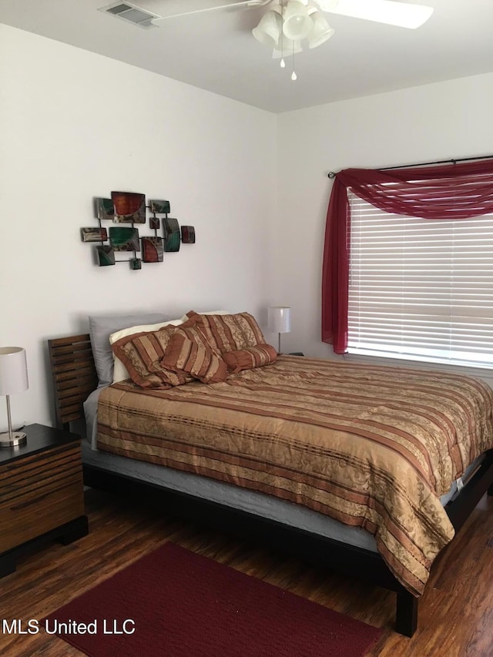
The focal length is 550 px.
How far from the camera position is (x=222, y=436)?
2.58m

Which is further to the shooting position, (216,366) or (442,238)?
(442,238)

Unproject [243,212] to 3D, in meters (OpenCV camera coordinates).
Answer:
(-0.02, -0.97, 4.62)

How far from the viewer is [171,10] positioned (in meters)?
2.65

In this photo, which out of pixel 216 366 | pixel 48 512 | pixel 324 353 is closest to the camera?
pixel 48 512

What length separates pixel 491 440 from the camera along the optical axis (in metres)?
2.97

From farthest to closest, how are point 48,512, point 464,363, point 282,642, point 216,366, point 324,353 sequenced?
point 324,353
point 464,363
point 216,366
point 48,512
point 282,642

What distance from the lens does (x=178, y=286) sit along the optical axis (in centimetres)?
405

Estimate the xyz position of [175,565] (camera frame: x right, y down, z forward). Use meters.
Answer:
(-0.34, 1.12, 2.60)

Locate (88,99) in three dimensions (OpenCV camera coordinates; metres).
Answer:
(-0.95, -1.38, 3.33)

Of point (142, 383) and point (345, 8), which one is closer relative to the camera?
point (345, 8)

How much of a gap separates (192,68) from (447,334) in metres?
2.60

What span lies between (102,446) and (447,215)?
284cm

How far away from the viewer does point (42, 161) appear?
3.11 m

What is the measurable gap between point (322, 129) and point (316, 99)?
0.84 feet

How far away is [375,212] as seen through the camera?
4.40 metres

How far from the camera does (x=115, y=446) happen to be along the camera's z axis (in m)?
2.99

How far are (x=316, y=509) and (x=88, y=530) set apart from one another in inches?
52.6

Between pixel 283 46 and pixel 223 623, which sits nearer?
pixel 223 623

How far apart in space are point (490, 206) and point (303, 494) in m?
2.57

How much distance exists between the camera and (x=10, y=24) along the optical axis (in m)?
2.88

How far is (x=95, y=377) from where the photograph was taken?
132 inches

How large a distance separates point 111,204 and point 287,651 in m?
2.62
